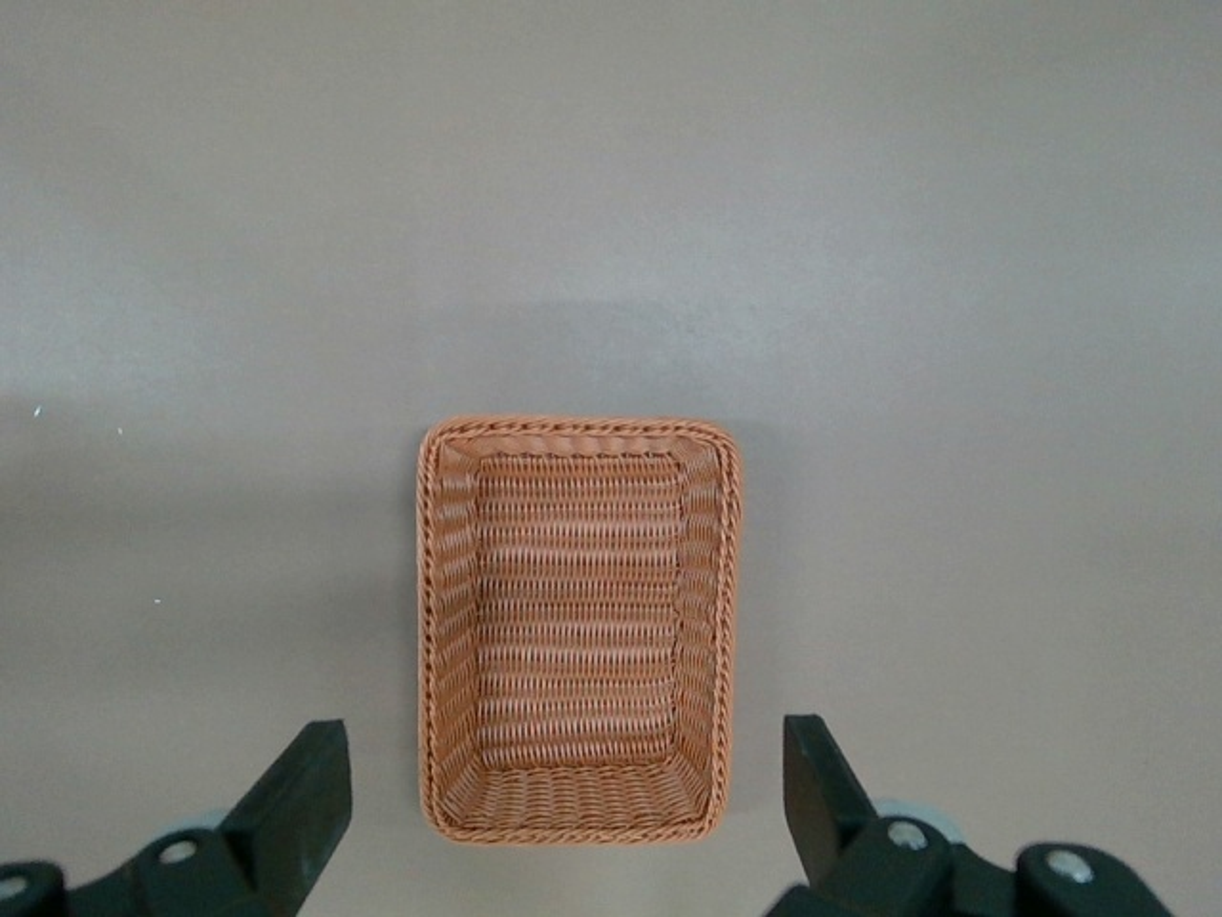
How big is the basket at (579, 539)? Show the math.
Physical span ≈ 33.4 cm
Edges: (579, 419), (579, 841)
Apparent span = 841 − 419 = 422 px
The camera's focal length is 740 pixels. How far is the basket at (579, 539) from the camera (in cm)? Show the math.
Depth = focal length × physical span ÷ apparent span = 740 × 33.4 ÷ 422 = 58.6 cm
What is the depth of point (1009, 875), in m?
0.10
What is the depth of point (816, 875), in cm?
11.9
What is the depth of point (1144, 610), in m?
0.64
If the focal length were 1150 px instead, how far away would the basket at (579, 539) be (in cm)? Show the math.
Depth = focal length × physical span ÷ apparent span = 1150 × 33.4 ÷ 422 = 91.0 cm
